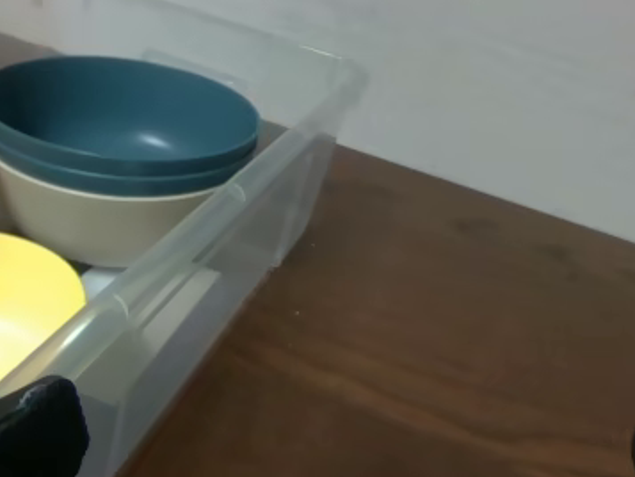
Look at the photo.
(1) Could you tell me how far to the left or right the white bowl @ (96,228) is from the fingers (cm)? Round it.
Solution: Left by 14 centimeters
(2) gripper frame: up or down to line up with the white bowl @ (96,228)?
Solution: Down
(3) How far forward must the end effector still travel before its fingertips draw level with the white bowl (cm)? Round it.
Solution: 22 centimeters
